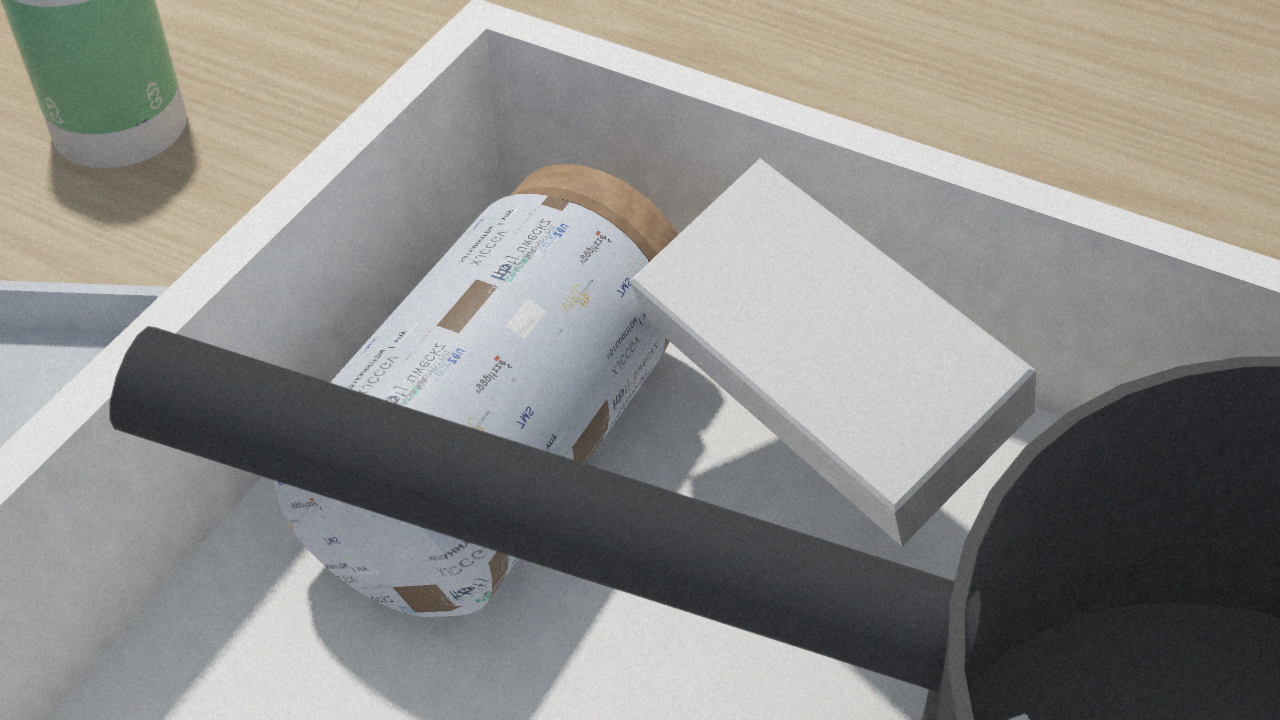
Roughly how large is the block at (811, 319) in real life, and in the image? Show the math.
Real span ≈ 9.5 cm
Edge pixels: (697, 218), (978, 467)
Span in the image = √((978 − 697)² + (467 − 218)²) = 375 px
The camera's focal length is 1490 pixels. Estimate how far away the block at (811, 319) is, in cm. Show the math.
Distance = focal length × real span ÷ span in the image = 1490 × 9.5 ÷ 375 = 37.7 cm
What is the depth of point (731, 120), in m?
0.426
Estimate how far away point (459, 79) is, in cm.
44.5
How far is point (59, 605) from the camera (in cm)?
36.1
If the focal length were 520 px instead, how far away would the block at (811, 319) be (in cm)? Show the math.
Distance = focal length × real span ÷ span in the image = 520 × 9.5 ÷ 375 = 13.2 cm
